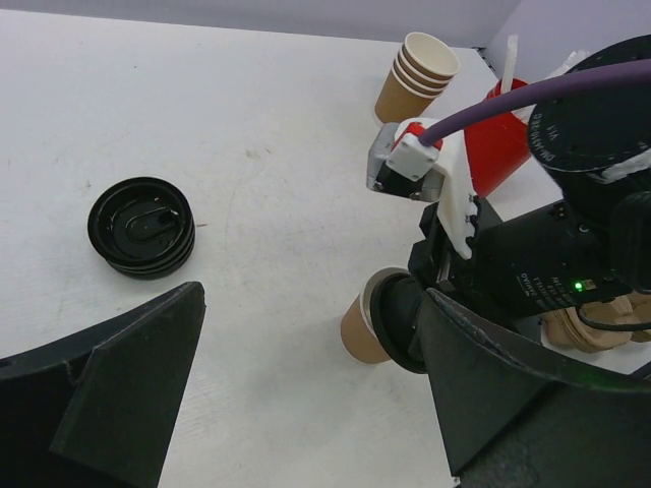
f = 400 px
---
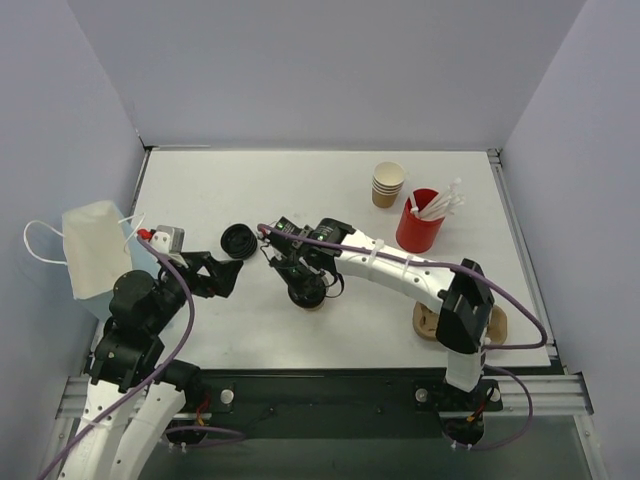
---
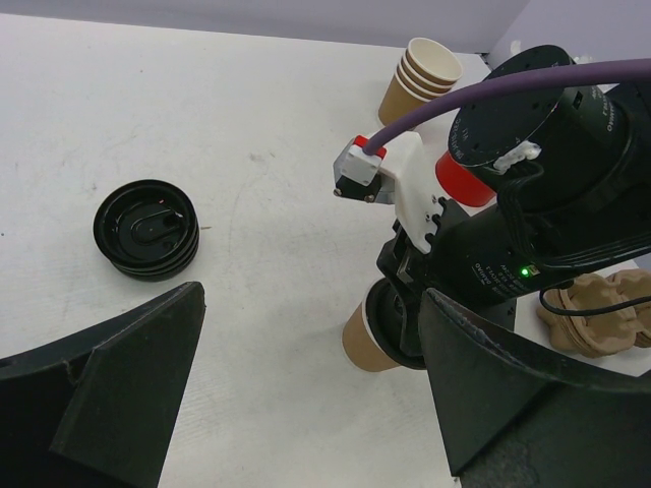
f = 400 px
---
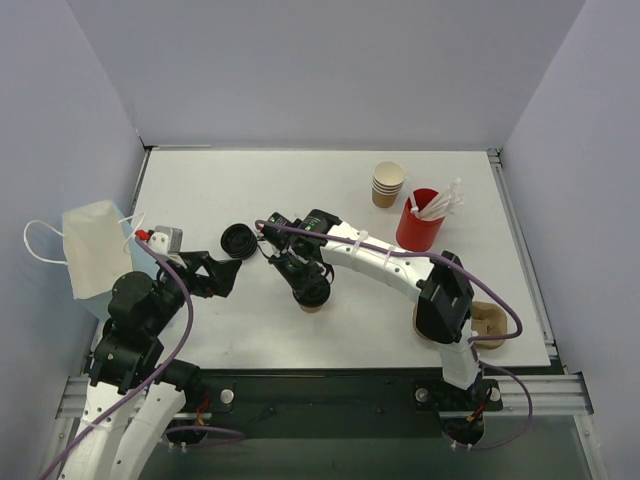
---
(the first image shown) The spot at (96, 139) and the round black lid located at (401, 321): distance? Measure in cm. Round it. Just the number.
39
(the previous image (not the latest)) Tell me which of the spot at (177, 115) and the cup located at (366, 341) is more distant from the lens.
spot at (177, 115)
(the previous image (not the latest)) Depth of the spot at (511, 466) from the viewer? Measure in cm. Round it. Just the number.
8
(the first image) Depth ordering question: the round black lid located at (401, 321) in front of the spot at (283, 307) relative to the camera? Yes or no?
yes
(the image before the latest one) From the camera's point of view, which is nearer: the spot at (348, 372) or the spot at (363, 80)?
spot at (348, 372)
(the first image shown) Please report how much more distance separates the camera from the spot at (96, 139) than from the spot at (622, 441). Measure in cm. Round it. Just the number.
40
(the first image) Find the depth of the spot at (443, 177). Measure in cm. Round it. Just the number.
20
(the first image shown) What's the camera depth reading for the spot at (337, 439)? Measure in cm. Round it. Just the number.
38
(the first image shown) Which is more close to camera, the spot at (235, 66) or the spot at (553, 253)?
spot at (553, 253)
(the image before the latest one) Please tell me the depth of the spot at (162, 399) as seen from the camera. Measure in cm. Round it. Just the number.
11
